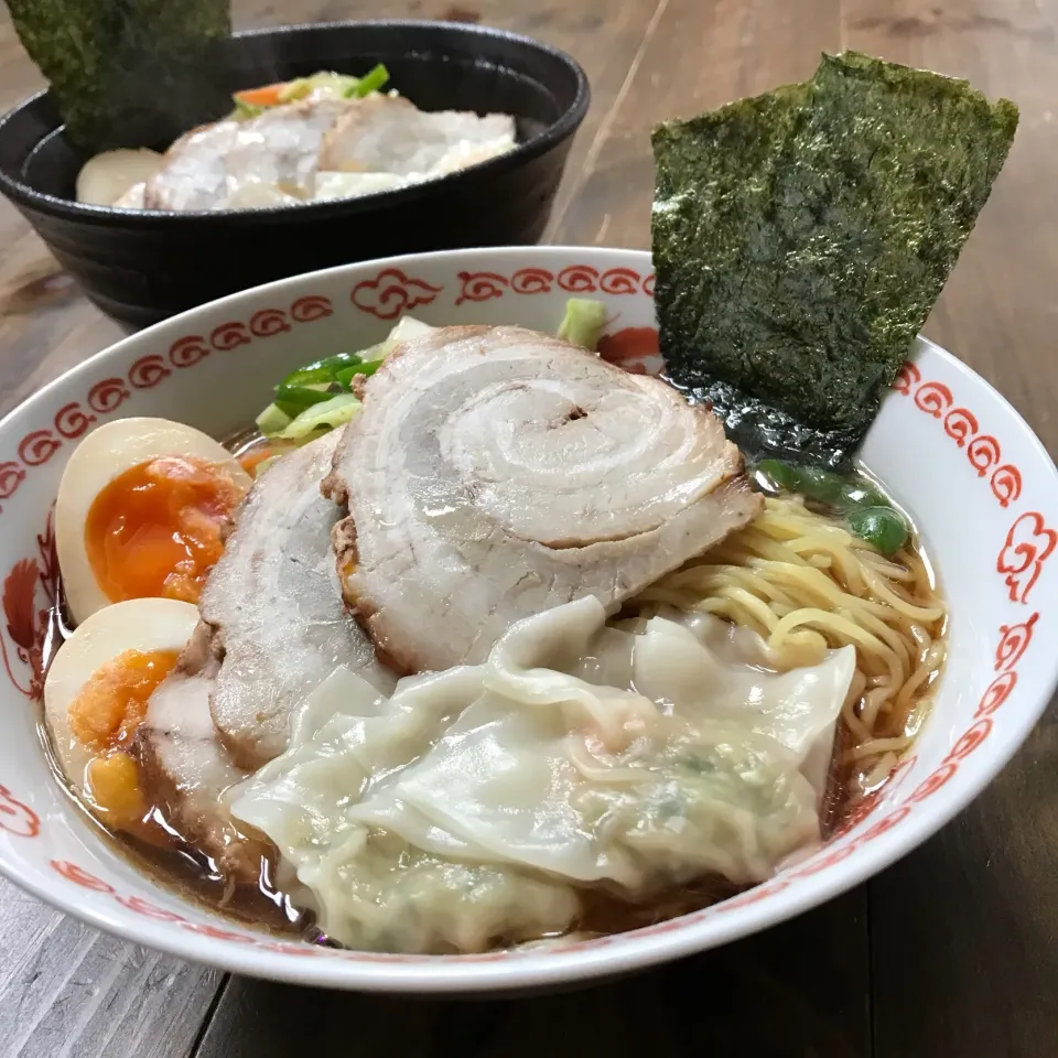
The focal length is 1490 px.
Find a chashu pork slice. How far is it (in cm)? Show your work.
Location: (516, 488)
Edges: (337, 528), (734, 445)
Size in the image = sqrt((734 - 337)^2 + (528 - 445)^2) = 406 px
True size ≈ 7.5 cm
Depth = focal length * true size / size in the image = 1490 * 7.5 / 406 = 27.5 cm
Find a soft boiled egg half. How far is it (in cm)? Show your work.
Location: (112, 700)
Edges: (93, 808), (135, 598)
Size in the image = sqrt((135 - 93)^2 + (808 - 598)^2) = 214 px
True size ≈ 3.9 cm
Depth = focal length * true size / size in the image = 1490 * 3.9 / 214 = 27.2 cm
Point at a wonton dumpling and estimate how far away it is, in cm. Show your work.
Location: (554, 769)
Edges: (237, 813), (832, 725)
Size in the image = sqrt((832 - 237)^2 + (813 - 725)^2) = 601 px
True size ≈ 9.7 cm
Depth = focal length * true size / size in the image = 1490 * 9.7 / 601 = 24.0 cm
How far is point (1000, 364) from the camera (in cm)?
35.5
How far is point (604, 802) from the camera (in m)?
0.233
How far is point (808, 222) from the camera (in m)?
0.304
